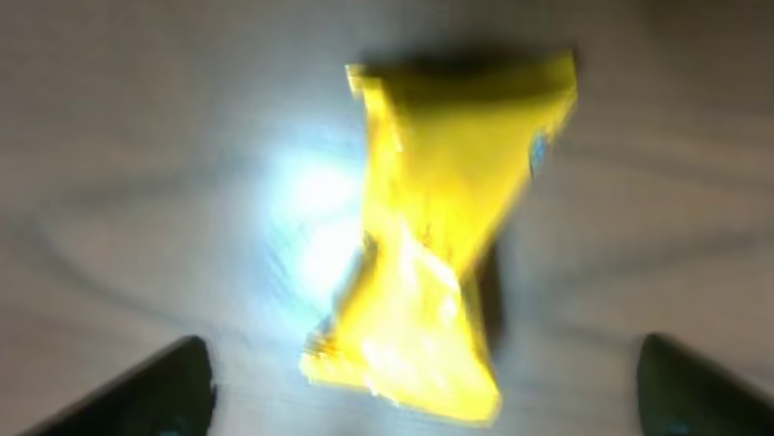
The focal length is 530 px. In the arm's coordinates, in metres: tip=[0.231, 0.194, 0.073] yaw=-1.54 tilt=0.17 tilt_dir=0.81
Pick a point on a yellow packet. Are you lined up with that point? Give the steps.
Yellow packet: at (462, 128)
Spot straight below the gripper: (441, 249)
Error right in the picture ≈ 0.005 m
Error up in the picture ≈ 0.034 m
Picture right, in the arm's axes = (cos(yaw), sin(yaw)) = (cos(-1.54), sin(-1.54)) = (0.031, -1.000)
Picture up, in the arm's axes = (-sin(yaw), cos(yaw)) = (1.000, 0.031)
Move = error right × picture right + error up × picture up = 0.005 × (0.031, -1.000) + 0.034 × (1.000, 0.031) = (0.034, -0.004) m
Goal = tip + move = (0.231, 0.194) + (0.034, -0.004) = (0.265, 0.190) m
Length of the move = √(0.034² + (-0.004)²) = 0.034 m
Lined up (within 0.02 m)? 0.034 ≥ 0.02, so no
